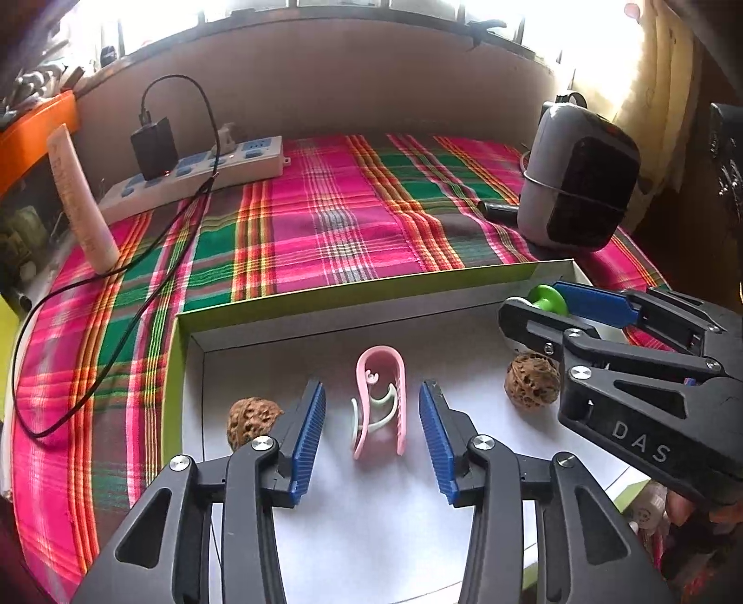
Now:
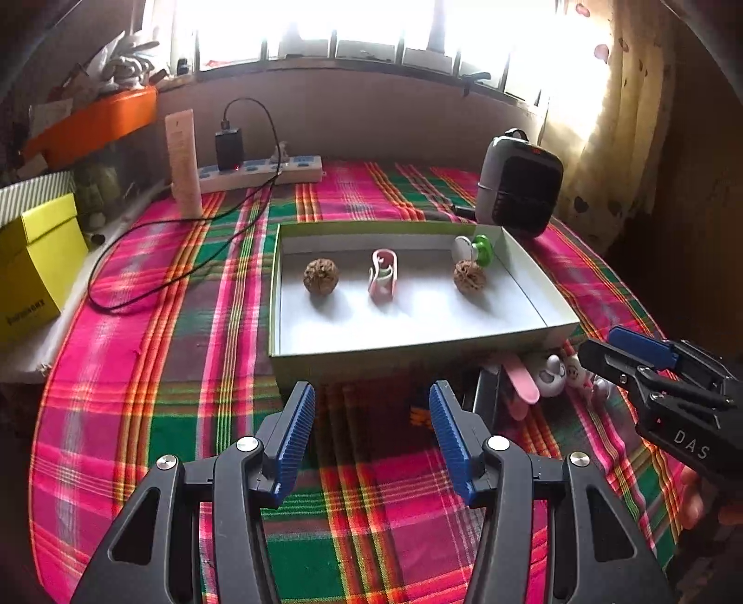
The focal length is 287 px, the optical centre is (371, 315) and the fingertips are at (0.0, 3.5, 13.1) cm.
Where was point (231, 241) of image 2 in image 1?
[140, 316]
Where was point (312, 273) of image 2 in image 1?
[238, 429]
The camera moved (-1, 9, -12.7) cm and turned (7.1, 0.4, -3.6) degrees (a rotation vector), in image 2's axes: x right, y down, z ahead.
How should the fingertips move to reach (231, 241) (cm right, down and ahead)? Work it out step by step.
Match in image 1: (140, 316)
Lens distortion: too large to triangulate
Estimated depth ≈ 27.7 cm
Right of the camera ≈ -15.2 cm
Down from the camera ≈ -8.0 cm
Offset = (right, down, depth) − fingertips = (-15.2, -8.0, 27.7) − (0.0, 3.5, 13.1) = (-15.2, -11.5, 14.6) cm
Would the fingertips close on that exact spot? no
